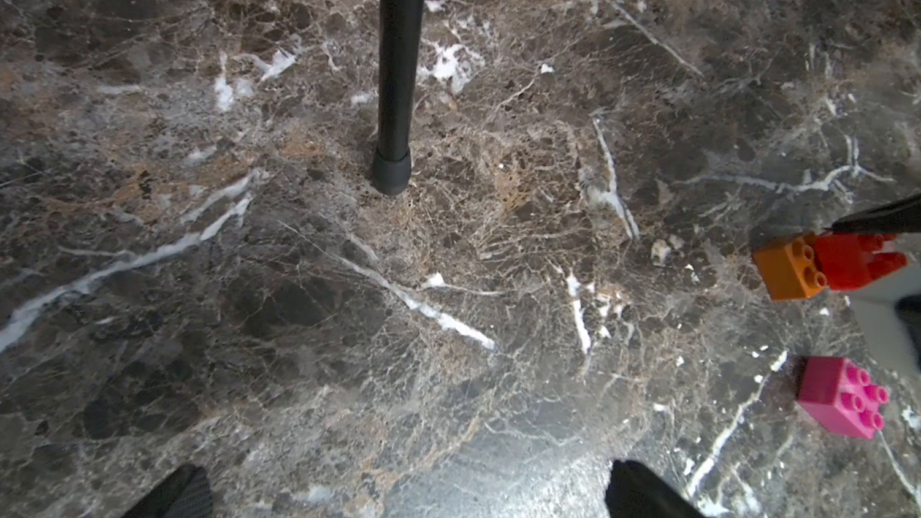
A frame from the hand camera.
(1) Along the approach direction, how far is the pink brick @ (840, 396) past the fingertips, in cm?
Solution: 11.3 cm.
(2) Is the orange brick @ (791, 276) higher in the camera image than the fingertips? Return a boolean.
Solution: True.
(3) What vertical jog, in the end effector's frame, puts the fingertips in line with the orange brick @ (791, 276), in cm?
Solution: Down 4.0 cm.
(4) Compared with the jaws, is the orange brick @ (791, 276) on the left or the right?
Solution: Right.
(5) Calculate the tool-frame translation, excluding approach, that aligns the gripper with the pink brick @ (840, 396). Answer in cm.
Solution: Right 25.2 cm, down 9.2 cm.
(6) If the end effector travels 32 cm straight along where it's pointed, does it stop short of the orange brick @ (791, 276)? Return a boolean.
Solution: False
